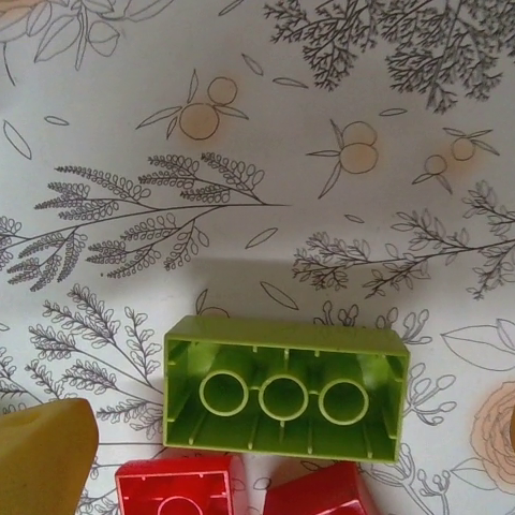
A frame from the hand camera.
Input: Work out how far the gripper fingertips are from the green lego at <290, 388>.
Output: 28 mm
